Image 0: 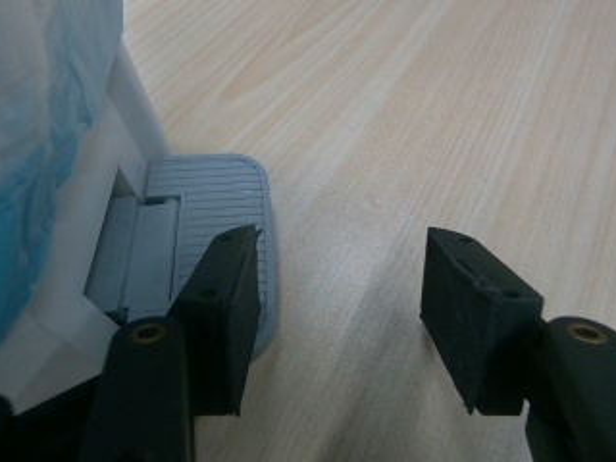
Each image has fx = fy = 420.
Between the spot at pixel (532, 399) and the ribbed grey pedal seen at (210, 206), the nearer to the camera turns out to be the spot at pixel (532, 399).
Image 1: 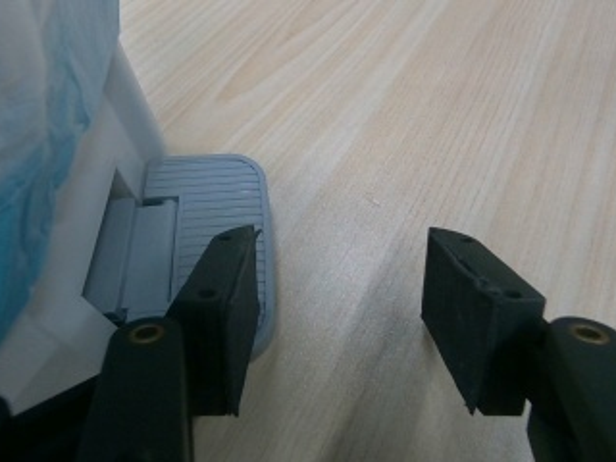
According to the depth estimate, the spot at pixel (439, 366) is 10.9cm from the camera.
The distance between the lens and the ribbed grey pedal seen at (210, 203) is 13.1cm.
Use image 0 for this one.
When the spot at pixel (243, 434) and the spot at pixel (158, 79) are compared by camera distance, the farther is the spot at pixel (158, 79).
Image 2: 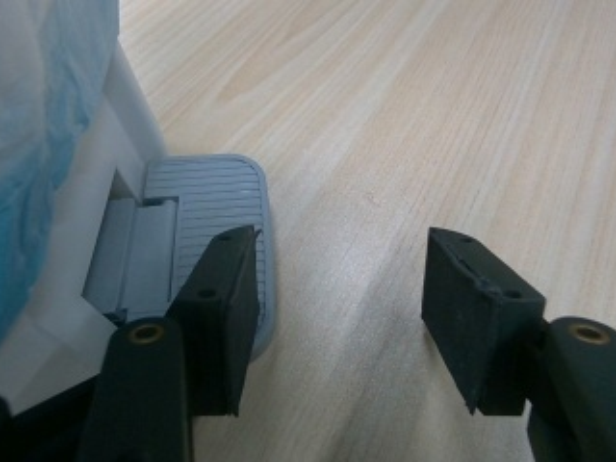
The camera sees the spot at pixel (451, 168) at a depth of 14.8cm.
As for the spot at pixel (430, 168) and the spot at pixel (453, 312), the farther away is the spot at pixel (430, 168).
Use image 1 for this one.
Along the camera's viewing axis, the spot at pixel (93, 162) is 10.6cm out.
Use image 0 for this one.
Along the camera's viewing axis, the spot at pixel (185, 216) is 12.8cm out.
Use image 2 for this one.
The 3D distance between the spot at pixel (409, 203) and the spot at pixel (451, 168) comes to 2.2cm.
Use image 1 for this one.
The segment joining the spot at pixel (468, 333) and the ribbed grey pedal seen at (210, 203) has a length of 8.6cm.
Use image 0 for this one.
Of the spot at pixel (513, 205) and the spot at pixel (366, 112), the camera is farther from the spot at pixel (366, 112).
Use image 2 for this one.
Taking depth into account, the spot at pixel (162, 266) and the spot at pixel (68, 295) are 3.1cm apart.
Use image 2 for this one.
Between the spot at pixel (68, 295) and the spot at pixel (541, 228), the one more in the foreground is the spot at pixel (68, 295).
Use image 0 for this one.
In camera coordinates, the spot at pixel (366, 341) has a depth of 11.5cm.
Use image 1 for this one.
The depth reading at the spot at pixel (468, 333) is 7.6cm.
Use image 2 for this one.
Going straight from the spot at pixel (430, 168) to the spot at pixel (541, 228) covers 4.1cm.
